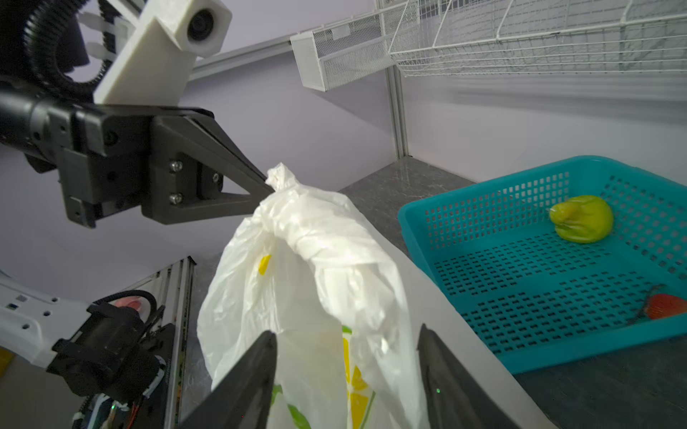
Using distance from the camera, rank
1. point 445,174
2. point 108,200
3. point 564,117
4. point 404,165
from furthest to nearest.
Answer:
point 404,165
point 445,174
point 564,117
point 108,200

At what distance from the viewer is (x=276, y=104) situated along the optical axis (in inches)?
24.19

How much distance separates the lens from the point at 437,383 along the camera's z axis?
2.82 inches

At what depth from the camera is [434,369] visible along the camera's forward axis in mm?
73

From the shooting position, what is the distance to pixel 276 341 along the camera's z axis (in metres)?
0.087

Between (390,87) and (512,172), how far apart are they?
42.1cm

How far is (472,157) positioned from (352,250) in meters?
0.640

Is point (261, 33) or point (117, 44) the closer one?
point (117, 44)

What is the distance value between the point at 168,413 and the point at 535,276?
588 mm

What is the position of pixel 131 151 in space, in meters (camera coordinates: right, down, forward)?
(-0.122, -0.029, 0.135)

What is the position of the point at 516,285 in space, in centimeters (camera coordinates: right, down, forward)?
(26.1, 11.5, 37.2)

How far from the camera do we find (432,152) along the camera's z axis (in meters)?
0.738

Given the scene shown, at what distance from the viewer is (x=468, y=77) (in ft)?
1.811

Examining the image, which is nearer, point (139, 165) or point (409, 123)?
point (139, 165)

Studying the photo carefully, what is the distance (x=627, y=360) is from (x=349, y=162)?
65.3cm

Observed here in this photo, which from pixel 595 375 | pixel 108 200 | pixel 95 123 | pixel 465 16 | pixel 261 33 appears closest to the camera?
pixel 95 123

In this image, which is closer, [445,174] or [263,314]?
[263,314]

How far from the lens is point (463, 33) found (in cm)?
50.2

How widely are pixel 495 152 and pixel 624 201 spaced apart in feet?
0.775

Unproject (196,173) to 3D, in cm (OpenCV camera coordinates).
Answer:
(-10.3, -2.1, 16.4)

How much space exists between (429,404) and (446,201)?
379 millimetres

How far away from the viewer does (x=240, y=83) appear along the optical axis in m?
0.564

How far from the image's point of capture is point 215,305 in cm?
13.4
